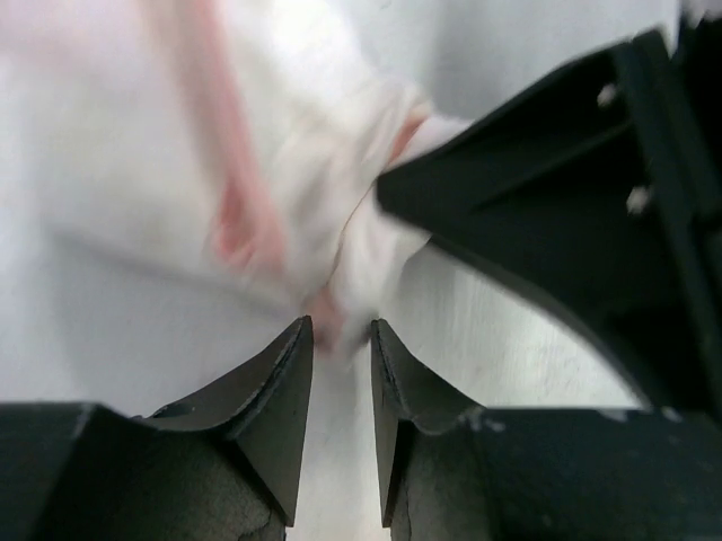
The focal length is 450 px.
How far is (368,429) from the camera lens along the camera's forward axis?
7.44 inches

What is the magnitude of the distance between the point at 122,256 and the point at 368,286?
7.7cm

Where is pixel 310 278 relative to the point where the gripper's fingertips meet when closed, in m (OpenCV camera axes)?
(-0.011, -0.016, 0.001)

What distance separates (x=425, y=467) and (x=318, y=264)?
0.108 meters

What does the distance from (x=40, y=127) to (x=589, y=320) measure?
14.3cm

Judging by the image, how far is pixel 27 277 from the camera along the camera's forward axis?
0.407 feet

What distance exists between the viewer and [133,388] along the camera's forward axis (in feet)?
0.469

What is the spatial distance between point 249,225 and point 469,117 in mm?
102

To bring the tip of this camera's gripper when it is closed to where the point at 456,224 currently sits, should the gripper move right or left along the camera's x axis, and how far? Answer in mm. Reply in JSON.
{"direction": "right", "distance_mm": 33}

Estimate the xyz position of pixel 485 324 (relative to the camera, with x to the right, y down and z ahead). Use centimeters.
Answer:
(5.9, 2.3, 20.8)

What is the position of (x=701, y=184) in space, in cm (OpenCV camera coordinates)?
(6.8, -1.8, 8.7)

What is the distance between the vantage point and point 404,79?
163 mm

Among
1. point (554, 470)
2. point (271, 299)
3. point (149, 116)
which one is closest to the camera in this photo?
point (554, 470)

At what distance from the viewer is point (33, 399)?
13.0cm

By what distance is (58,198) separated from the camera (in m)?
0.120

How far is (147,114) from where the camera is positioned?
4.82 inches

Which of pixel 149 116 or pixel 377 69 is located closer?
pixel 149 116

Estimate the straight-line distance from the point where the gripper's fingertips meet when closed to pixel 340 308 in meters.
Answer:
0.007

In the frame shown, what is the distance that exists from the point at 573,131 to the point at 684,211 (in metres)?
0.042

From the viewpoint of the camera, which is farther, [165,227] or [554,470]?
[165,227]

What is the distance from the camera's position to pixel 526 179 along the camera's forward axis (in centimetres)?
11.9

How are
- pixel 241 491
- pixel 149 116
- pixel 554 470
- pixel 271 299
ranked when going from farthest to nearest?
pixel 271 299, pixel 149 116, pixel 241 491, pixel 554 470

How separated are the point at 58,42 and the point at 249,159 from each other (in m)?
0.055

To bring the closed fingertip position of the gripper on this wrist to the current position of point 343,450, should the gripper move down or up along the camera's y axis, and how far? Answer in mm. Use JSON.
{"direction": "down", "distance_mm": 56}

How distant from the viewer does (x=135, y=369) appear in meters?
0.142

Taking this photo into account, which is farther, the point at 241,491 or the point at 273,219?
the point at 273,219

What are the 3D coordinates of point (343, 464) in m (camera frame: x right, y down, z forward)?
(-0.006, 0.080, 0.187)
